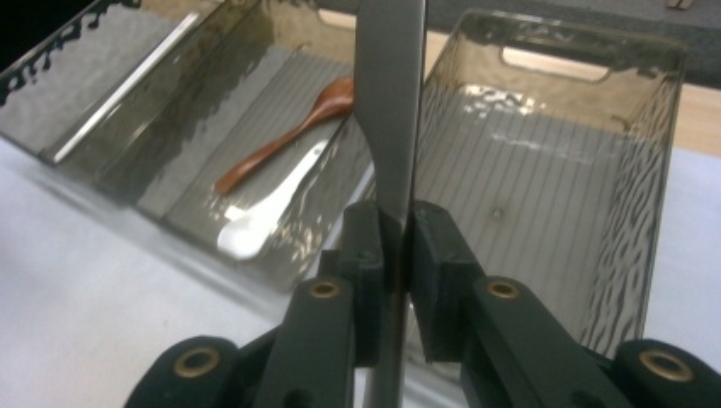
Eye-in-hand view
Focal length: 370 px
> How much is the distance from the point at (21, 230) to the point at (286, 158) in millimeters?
266
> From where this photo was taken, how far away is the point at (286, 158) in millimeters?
342
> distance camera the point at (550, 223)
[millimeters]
279
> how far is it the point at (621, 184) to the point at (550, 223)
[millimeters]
58
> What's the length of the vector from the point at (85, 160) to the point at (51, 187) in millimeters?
122
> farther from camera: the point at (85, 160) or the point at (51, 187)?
point at (51, 187)
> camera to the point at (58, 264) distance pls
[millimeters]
328
